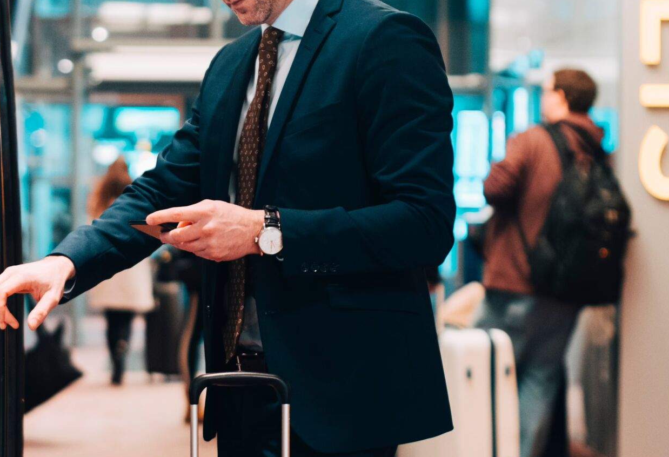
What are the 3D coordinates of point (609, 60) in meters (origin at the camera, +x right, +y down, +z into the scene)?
(1.18, -0.72, 5.90)

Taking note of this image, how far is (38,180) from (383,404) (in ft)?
32.3

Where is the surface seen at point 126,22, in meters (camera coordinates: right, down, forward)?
(-1.81, -1.79, 11.51)

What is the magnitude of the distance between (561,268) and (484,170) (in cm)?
664

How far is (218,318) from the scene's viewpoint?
6.80 ft

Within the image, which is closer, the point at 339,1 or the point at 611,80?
the point at 339,1

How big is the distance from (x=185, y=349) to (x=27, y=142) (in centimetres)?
408

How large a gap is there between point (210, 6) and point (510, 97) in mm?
2999

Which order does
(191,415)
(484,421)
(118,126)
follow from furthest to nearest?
(118,126), (484,421), (191,415)

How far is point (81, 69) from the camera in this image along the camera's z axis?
11.5 m

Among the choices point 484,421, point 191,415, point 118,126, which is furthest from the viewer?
point 118,126

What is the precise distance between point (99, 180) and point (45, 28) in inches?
128

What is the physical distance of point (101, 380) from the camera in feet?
30.6

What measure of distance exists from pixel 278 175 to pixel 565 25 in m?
5.08

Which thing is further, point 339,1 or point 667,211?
point 667,211

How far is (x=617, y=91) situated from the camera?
5.64 m

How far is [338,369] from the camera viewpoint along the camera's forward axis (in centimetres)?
193

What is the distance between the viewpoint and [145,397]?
847 centimetres

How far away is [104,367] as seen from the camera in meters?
10.1

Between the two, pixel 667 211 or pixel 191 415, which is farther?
pixel 667 211

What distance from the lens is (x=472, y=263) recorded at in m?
11.4

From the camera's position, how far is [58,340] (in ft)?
21.4

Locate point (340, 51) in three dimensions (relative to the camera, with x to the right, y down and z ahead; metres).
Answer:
(0.01, -0.26, 1.96)
